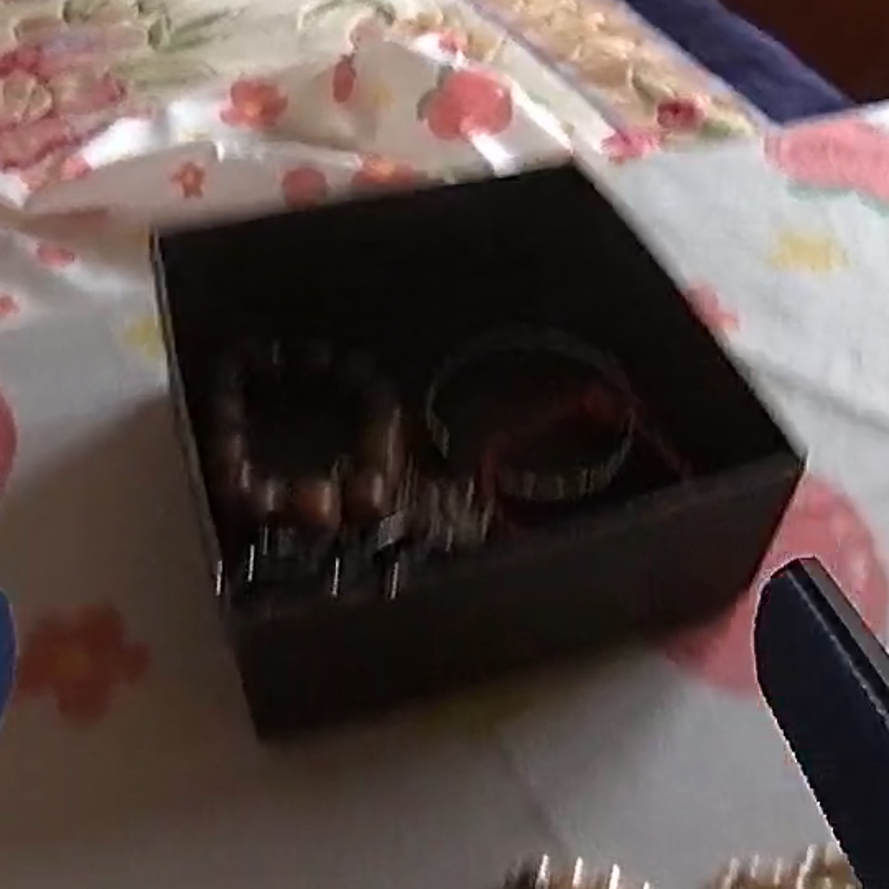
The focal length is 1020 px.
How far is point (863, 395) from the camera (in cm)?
29.6
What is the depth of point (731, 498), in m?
0.200
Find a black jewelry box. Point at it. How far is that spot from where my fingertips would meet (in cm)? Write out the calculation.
Where the fingertips would meet: at (385, 565), depth ≈ 13.1 cm
Black jewelry box: at (402, 277), depth ≈ 29.3 cm
Ahead = object depth - fingertip depth = 29.3 - 13.1 = 16.2 cm
Right of the fingertips ≈ 0.5 cm
Down from the fingertips ≈ -4.2 cm
Straight-line distance = √(ahead² + right² + down²) = √(16.2² + 0.5² + (-4.2)²) = 16.7 cm
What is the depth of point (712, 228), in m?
0.362
